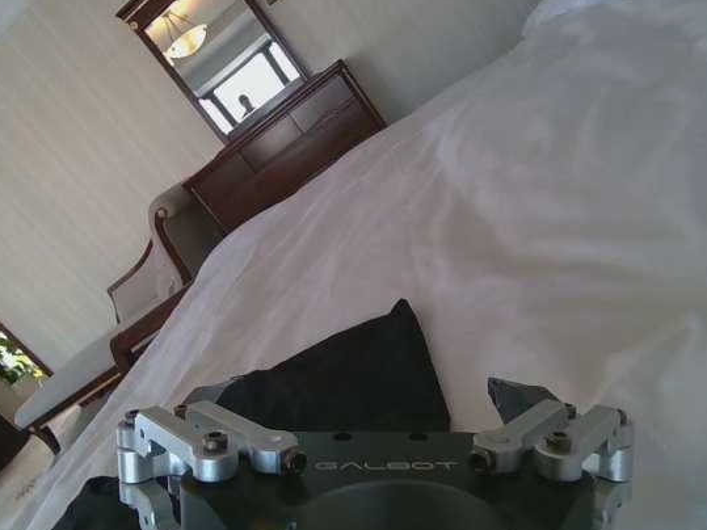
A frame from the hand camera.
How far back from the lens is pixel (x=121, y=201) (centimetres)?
351.9 centimetres
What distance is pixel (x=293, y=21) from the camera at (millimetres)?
3085 millimetres
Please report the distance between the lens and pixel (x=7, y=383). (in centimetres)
458.3 centimetres
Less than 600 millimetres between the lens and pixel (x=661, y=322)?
yes
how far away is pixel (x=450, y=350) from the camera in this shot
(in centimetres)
34.2 centimetres
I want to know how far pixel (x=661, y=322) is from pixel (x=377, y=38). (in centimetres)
317.5 centimetres
